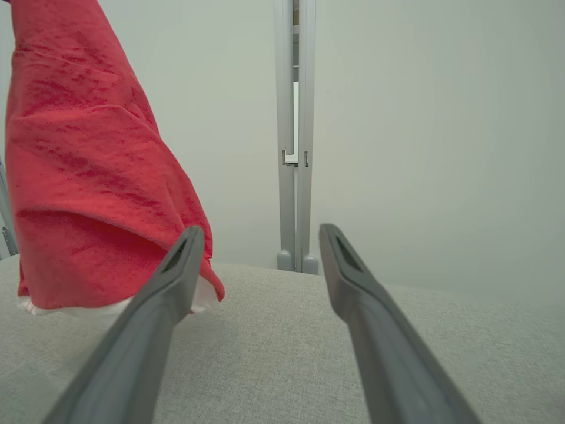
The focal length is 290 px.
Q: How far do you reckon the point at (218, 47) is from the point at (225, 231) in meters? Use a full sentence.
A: distance from the point at (218, 47) to the point at (225, 231) is roughly 0.458 meters
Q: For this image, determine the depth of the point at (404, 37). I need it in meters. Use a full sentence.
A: The depth of the point at (404, 37) is 0.557 meters.
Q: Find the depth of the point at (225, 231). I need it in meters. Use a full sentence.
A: The estimated depth of the point at (225, 231) from the camera is 0.802 meters.
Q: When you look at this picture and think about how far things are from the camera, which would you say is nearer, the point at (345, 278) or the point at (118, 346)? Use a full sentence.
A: Of the point at (345, 278) and the point at (118, 346), the lower depth value goes to the point at (118, 346).
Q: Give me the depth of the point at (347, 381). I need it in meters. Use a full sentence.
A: The z-distance from the camera to the point at (347, 381) is 0.260 meters.
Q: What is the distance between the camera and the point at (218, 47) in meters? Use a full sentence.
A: The depth of the point at (218, 47) is 0.638 meters.
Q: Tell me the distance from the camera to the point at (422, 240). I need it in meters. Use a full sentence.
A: The depth of the point at (422, 240) is 0.681 meters.
